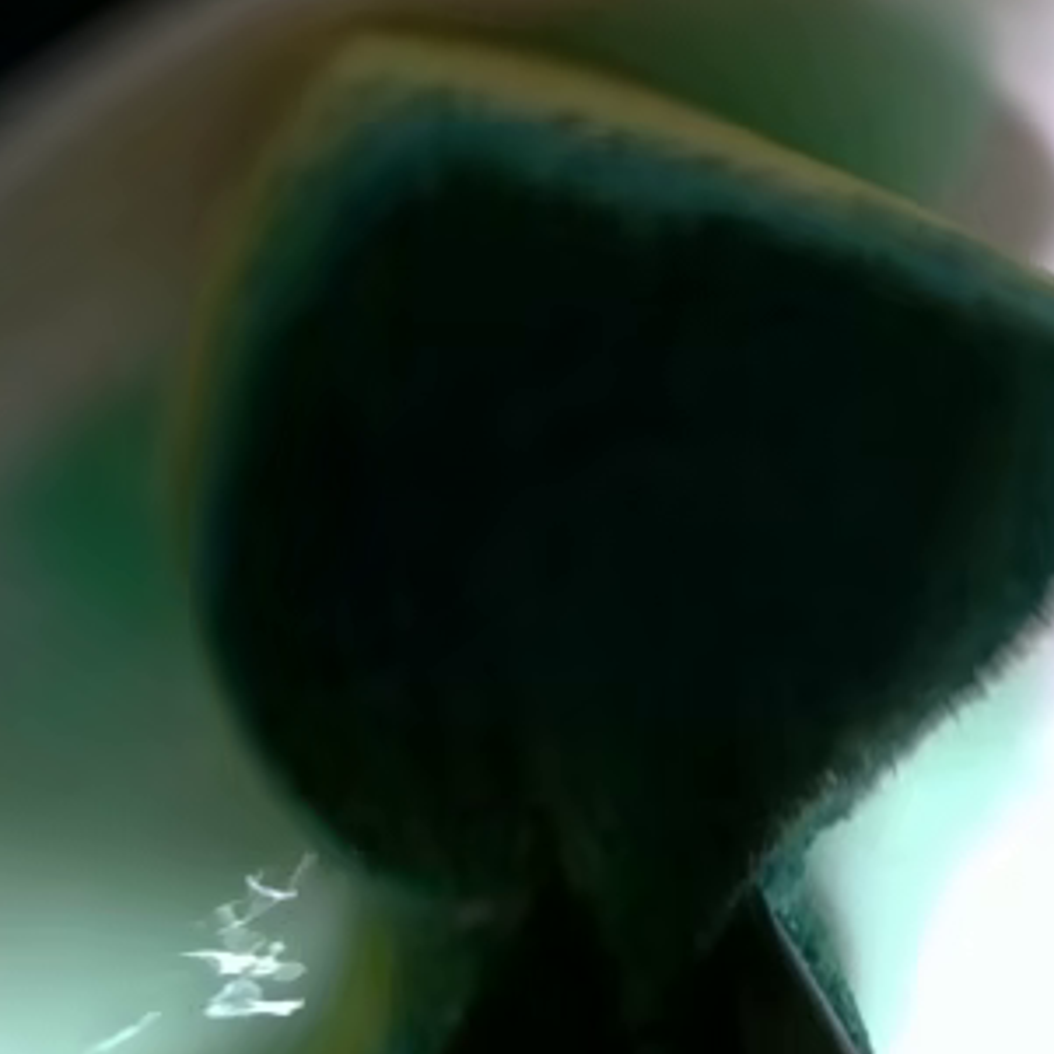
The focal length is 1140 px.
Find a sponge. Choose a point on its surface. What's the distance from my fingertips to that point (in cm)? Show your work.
Where the fingertips would meet: pixel (636, 933), depth: about 9.5 cm
Sponge: pixel (674, 446), depth: about 9.4 cm
Ahead = object depth - fingertip depth = 9.4 - 9.5 = -0.1 cm
Right of the fingertips: about 0.3 cm
Down from the fingertips: about -4.1 cm
Straight-line distance = sqrt(ahead^2 + right^2 + down^2) = sqrt((-0.1)^2 + 0.3^2 + (-4.1)^2) = 4.1 cm
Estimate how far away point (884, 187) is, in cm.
9.4
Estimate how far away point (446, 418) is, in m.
0.088
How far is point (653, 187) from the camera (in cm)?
8.7
